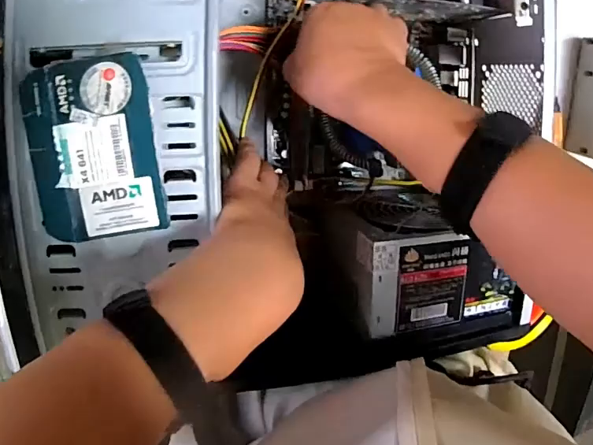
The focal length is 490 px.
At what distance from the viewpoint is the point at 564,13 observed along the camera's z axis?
1.610 feet

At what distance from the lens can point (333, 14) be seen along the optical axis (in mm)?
292

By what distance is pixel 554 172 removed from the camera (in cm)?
21.0

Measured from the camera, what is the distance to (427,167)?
9.34 inches

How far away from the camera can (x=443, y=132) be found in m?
0.227

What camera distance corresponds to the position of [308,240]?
1.289 ft

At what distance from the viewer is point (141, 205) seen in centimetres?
27.8

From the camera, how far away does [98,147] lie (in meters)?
0.264

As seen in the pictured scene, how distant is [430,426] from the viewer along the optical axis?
0.209 metres
